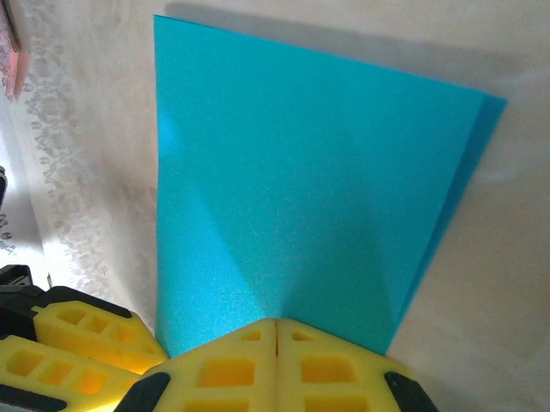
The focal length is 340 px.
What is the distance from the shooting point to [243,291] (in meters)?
0.105

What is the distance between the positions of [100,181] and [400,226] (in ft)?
0.622

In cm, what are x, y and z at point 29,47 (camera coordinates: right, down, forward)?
(-19.6, -12.9, 26.7)

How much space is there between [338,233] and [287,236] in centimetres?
1.6

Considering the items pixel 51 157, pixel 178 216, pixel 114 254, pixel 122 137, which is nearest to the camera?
pixel 178 216

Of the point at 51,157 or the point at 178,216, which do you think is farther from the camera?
the point at 51,157

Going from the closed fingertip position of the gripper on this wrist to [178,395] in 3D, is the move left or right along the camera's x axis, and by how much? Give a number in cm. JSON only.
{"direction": "left", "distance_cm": 1.7}

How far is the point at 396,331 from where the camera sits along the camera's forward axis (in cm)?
6.6

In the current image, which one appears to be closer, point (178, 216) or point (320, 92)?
point (320, 92)

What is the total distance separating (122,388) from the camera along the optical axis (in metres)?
0.124

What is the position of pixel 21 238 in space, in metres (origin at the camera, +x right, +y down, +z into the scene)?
(-0.440, 0.050, 0.581)

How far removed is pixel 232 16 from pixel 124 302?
20.8 cm

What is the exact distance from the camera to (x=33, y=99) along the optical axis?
0.310m

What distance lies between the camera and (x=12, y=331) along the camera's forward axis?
0.141m

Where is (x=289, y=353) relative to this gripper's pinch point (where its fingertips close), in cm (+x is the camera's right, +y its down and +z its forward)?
(0.2, -0.5, -2.2)

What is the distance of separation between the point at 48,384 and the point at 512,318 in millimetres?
142

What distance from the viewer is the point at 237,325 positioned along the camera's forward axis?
0.364ft

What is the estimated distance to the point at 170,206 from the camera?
128 mm

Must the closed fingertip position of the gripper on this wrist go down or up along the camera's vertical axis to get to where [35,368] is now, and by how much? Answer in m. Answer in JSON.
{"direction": "down", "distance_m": 0.021}

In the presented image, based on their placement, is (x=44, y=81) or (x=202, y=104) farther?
(x=44, y=81)

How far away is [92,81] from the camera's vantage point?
0.170 meters

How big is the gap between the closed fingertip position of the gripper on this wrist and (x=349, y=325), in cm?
2.6

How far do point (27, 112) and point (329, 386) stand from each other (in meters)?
0.425

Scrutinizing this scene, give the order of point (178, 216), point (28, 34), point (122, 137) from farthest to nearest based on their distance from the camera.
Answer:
point (28, 34) > point (122, 137) > point (178, 216)

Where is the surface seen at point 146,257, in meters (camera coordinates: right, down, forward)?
(-0.065, 0.024, 0.169)

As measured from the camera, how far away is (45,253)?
56.6cm
